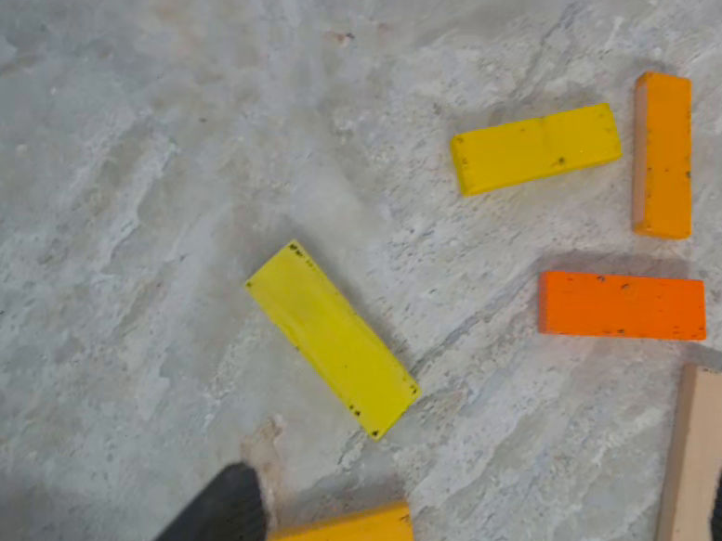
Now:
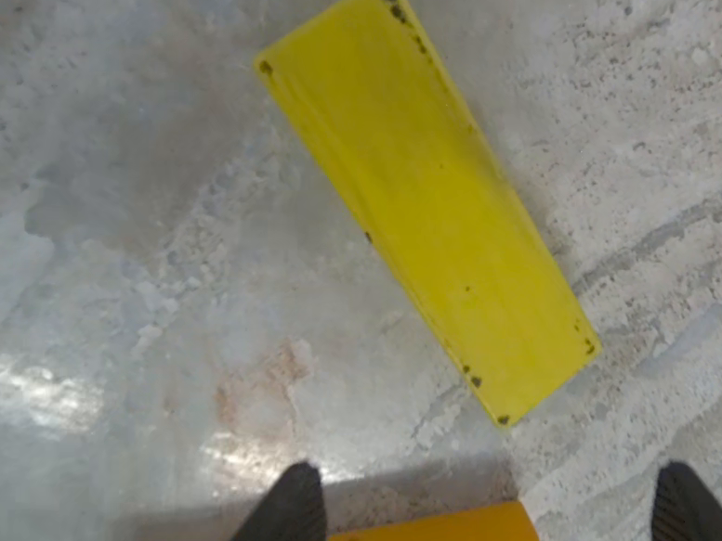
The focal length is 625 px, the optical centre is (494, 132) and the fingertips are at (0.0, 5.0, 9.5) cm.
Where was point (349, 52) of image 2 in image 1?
[282, 273]
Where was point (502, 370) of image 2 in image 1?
[366, 405]
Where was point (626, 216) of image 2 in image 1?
[434, 327]
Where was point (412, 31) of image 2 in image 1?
[304, 258]
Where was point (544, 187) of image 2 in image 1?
[387, 320]
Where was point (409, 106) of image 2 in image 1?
[309, 290]
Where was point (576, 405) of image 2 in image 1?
[428, 437]
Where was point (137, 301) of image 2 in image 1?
[204, 402]
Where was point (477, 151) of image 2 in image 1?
[342, 304]
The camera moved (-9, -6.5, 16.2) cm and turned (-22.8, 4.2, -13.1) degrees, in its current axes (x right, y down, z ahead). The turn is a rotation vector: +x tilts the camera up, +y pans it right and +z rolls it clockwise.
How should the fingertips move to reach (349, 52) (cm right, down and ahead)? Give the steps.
Match in image 1: (282, 273)
Lens distortion: small
Without the rotation = (282, 273) rotated by (22.8, -4.2, 13.1) degrees = (229, -36)
Parallax in x = 229 - 349 = -120 px
Pixels from centre = 229 - 494 = -265 px
Depth = (focal length * move right - pixels from centre * move ahead) / parallax = (625 * (-9) - (-265) * 16.2) / (-120) = (-5625 - (-4293)) / (-120) = -1332 / (-120) = 11.1 cm
Right of the camera = (x - centre x) * depth / focal length = (349 - 494) * 11.1 / 625 = -2.6 cm
Down from the camera = (y - centre y) * depth / focal length = (52 - 132) * 11.1 / 625 = -1.4 cm
Offset = (right, down, depth) - fingertips = (-2.6, -1.4, 11.1) - (0.0, 5.0, 9.5) = (-2.6, -6.4, 1.6) cm
Would closing now pinch that exact spot? no
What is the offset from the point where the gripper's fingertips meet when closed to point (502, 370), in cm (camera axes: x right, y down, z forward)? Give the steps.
Match in image 1: (366, 405)
Lens distortion: small
Without the rotation = (366, 405) rotated by (22.8, -4.2, 13.1) degrees = (301, 107)
Parallax in y = 107 - 370 = -263 px
Pixels from centre = 107 - 132 = -25 px
Depth = (focal length * move down - pixels from centre * move ahead) / parallax = (625 * (-6.5) - (-25) * 16.2) / (-263) = (-4062.5 - (-405)) / (-263) = -3657.5 / (-263) = 13.9 cm
Right of the camera ≈ 0.2 cm
Down from the camera ≈ 5.0 cm
Offset = (right, down, depth) - fingertips = (0.2, 5.0, 13.9) - (0.0, 5.0, 9.5) = (0.2, 0.0, 4.4) cm
Would closing now pinch that exact spot? no
